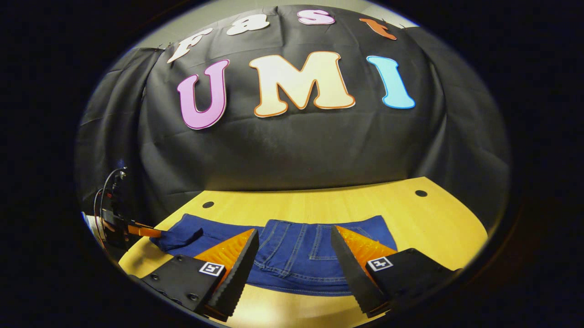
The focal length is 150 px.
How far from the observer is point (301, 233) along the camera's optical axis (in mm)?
347

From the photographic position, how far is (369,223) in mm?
319

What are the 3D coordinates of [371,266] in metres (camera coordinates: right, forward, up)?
(0.049, 0.060, -0.070)

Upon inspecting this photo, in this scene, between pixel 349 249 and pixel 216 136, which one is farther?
pixel 216 136

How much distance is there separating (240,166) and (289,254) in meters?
0.447

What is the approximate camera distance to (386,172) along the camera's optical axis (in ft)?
1.767

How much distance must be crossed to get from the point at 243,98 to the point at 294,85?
7.80 inches

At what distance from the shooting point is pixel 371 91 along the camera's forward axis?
43.2 centimetres

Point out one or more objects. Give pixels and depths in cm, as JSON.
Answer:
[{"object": "black cloth wall", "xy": [292, 141], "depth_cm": 52.8}]

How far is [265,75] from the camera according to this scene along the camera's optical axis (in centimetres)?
44.8

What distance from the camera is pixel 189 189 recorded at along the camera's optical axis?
685 millimetres

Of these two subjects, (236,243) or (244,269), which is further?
(236,243)

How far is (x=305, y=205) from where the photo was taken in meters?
0.503

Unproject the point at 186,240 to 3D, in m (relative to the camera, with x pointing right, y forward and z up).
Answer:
(-0.304, 0.282, -0.238)

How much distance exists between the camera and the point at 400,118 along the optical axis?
1.443ft

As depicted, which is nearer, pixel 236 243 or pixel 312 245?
pixel 236 243

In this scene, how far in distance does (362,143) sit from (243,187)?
55.8 centimetres

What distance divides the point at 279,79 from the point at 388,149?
524 millimetres
